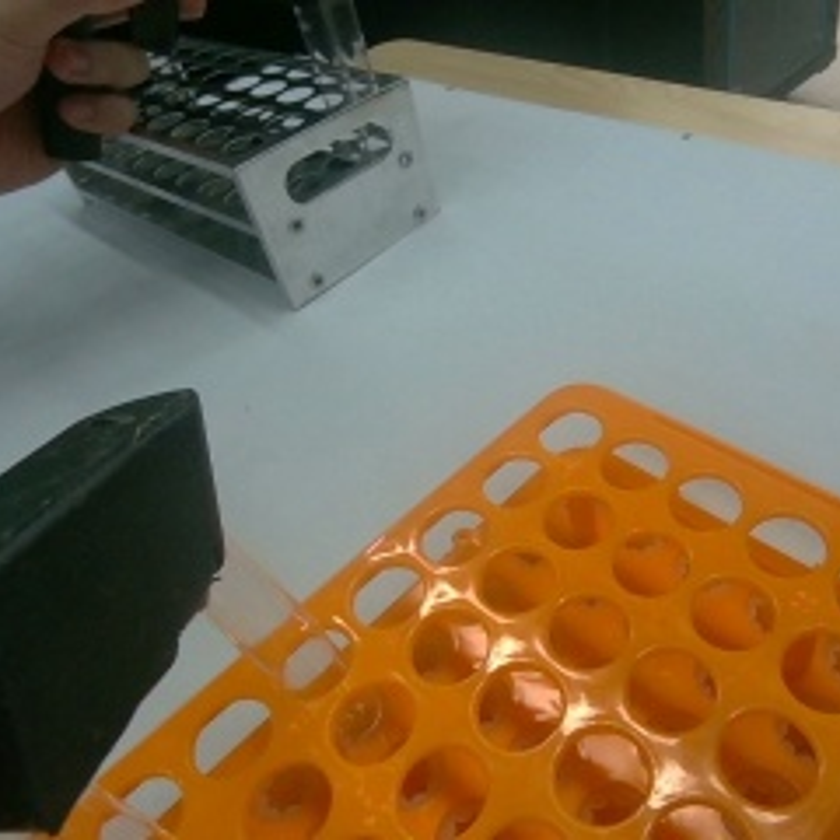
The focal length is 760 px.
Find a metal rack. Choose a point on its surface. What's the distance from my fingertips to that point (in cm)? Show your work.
Where the fingertips would meet: pixel (598, 463), depth ~ 11.2 cm
Metal rack: pixel (271, 159), depth ~ 32.8 cm
Ahead = object depth - fingertip depth = 32.8 - 11.2 = 21.6 cm
Right of the fingertips ~ -12.4 cm
Down from the fingertips ~ -11.9 cm
Total distance = sqrt(ahead**2 + right**2 + down**2) = sqrt(21.6**2 + (-12.4)**2 + (-11.9)**2) = 27.6 cm
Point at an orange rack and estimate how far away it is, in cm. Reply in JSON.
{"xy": [568, 666], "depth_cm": 16.2}
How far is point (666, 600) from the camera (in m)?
0.171
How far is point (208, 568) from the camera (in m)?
0.082
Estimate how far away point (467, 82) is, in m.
0.603
